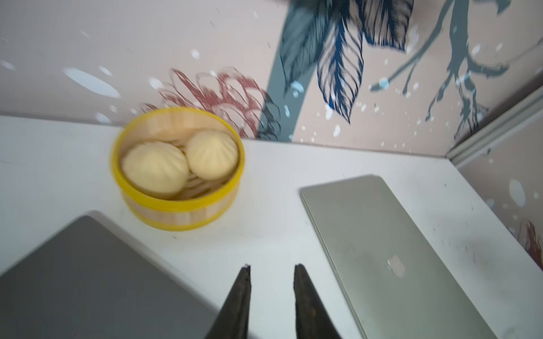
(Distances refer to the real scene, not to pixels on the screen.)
Euclidean distance pixel (287, 77) to pixel (271, 135) = 0.12 meters.
Euclidean distance pixel (71, 301) to pixel (406, 283) = 0.42 meters.
Euclidean distance pixel (344, 294) to pixel (407, 265) = 0.13 meters.
pixel (406, 283) depth value = 0.29 meters.
pixel (287, 77) distance from lens = 0.36 meters.
pixel (71, 301) camera distance = 0.18 meters.
